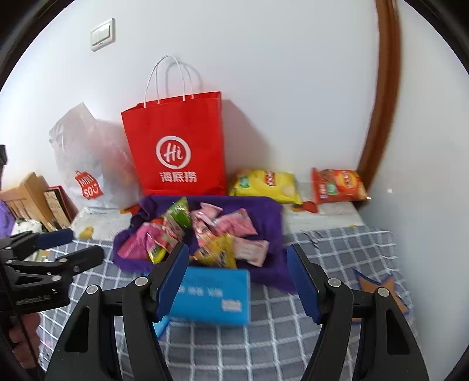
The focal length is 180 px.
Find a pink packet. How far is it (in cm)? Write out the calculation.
Location: (253, 251)
Edges: (233, 250), (266, 254)
Size in the image = sqrt((266 - 233)^2 + (254 - 250)^2) = 33 px
Physical size: about 6.2 cm
Depth = focal length * physical size / size in the image = 180 * 6.2 / 33 = 33.8 cm
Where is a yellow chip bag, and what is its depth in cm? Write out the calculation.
Location: (277, 185)
Edges: (234, 183), (296, 188)
Size in the image = sqrt((296 - 234)^2 + (188 - 183)^2) = 62 px
Physical size: about 16.8 cm
Depth = focal length * physical size / size in the image = 180 * 16.8 / 62 = 48.8 cm
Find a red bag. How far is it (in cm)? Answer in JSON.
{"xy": [175, 137], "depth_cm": 35.5}
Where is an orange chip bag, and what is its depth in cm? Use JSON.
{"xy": [333, 185], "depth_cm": 47.6}
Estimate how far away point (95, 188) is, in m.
0.38
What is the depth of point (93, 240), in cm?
34.4
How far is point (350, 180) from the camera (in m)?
0.48
